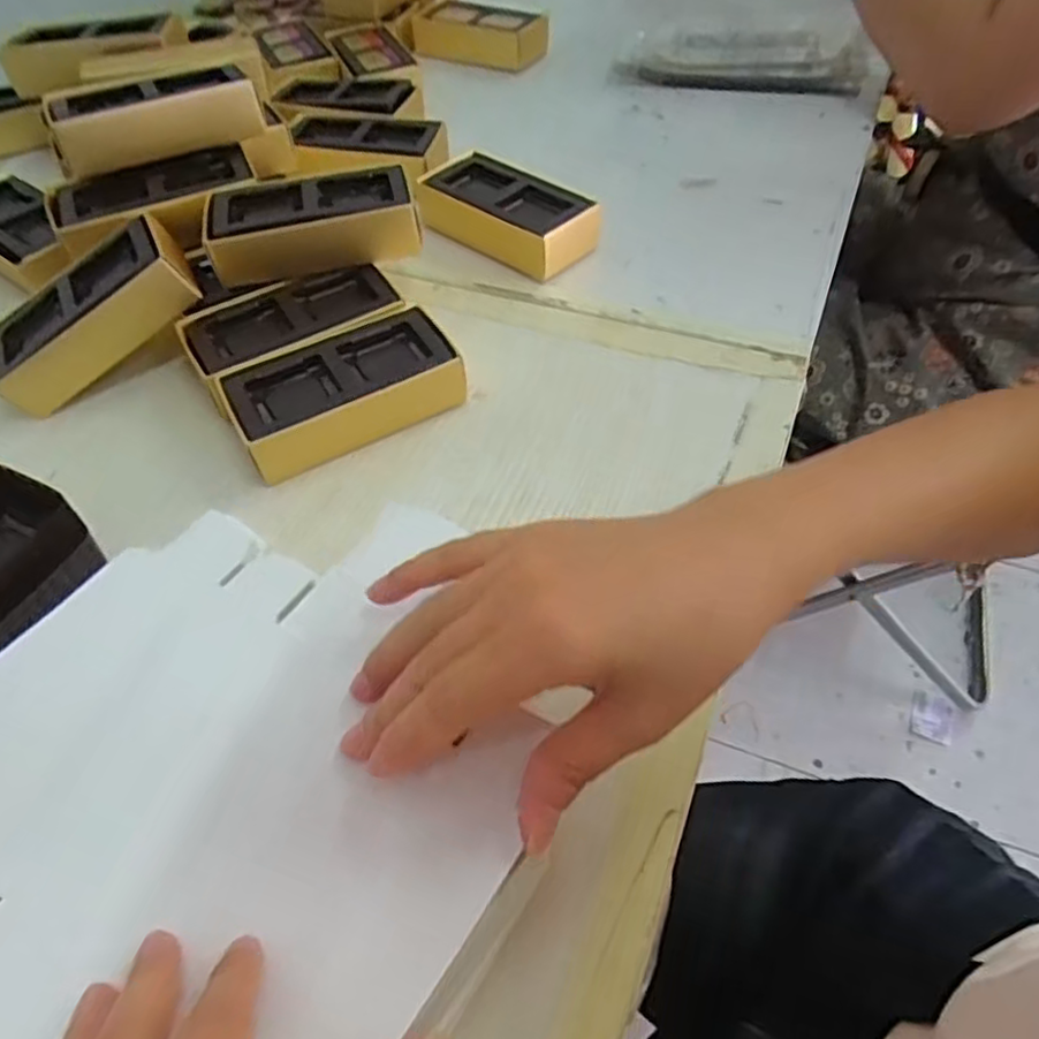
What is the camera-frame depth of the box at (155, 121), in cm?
46.7
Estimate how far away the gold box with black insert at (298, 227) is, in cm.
44.1
